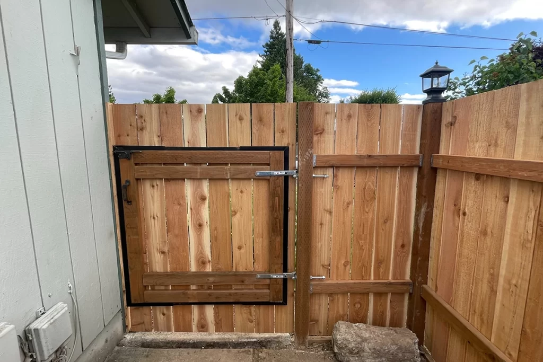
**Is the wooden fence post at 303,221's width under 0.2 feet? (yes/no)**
no

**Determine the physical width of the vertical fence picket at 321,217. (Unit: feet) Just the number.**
0.5

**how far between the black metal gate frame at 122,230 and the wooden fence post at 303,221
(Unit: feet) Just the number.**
4.5

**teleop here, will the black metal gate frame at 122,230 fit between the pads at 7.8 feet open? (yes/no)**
yes

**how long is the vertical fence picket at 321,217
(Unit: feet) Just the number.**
5.8

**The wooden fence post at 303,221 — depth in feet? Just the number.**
7.2

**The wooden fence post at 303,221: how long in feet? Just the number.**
6.0

